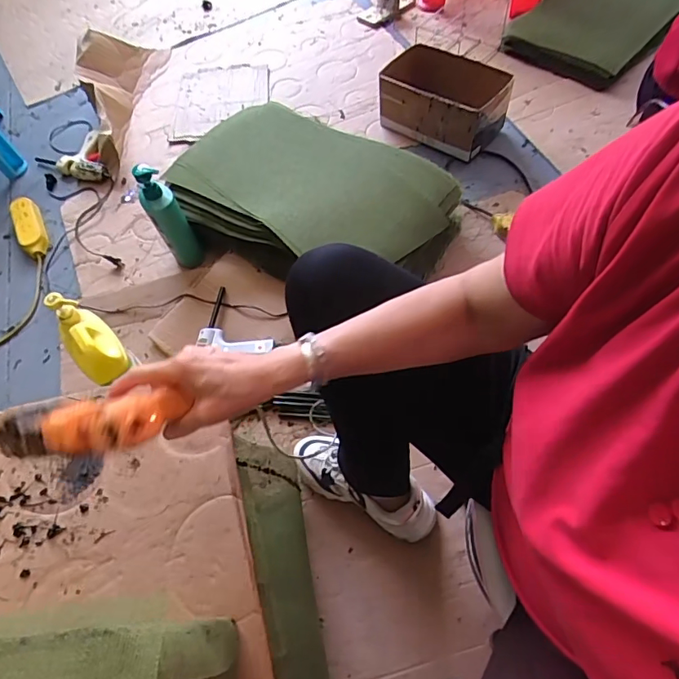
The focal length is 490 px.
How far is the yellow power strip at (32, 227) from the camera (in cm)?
121.1
